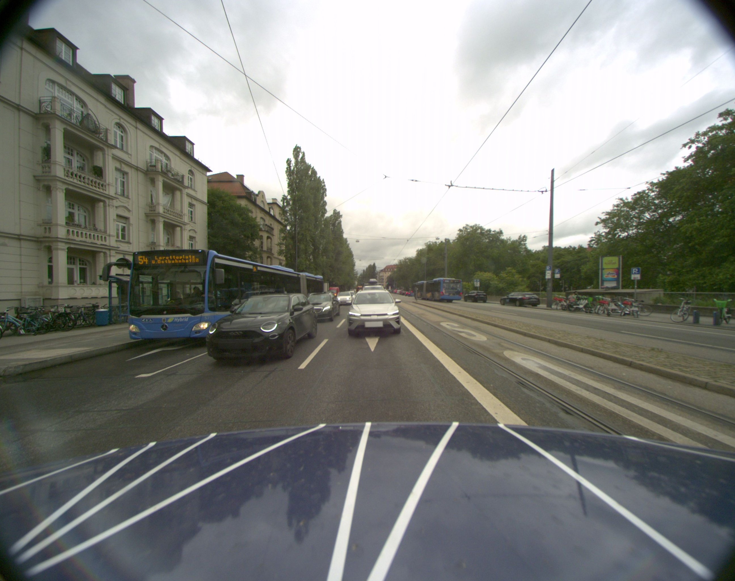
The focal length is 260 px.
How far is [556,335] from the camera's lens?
7942 mm

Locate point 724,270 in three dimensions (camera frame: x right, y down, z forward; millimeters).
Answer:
(38043, -2485, 27610)

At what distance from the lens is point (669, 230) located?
1494 inches

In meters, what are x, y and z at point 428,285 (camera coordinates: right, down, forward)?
(8.49, -1.08, 36.99)

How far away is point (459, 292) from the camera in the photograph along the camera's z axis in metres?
29.1

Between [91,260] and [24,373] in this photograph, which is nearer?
[24,373]

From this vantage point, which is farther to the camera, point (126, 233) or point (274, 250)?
point (274, 250)

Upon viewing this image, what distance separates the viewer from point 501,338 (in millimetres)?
8174

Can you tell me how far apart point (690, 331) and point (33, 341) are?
2540 centimetres

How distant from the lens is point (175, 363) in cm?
649

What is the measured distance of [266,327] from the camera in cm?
558

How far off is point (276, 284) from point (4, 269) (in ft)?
49.4

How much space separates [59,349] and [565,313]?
83.8ft

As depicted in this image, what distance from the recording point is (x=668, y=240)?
3886 cm

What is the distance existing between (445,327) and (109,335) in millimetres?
13667

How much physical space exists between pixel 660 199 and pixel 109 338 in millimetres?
62111

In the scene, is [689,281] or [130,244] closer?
[130,244]

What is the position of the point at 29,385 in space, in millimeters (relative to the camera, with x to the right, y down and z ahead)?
(-7166, 1951, 5454)

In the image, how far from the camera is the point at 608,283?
852 inches

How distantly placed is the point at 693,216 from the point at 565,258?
162 ft

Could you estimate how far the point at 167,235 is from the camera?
26209mm

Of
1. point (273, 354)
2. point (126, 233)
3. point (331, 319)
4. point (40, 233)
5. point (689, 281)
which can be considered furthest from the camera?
point (689, 281)

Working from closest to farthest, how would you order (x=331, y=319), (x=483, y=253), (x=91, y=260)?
(x=331, y=319) < (x=91, y=260) < (x=483, y=253)
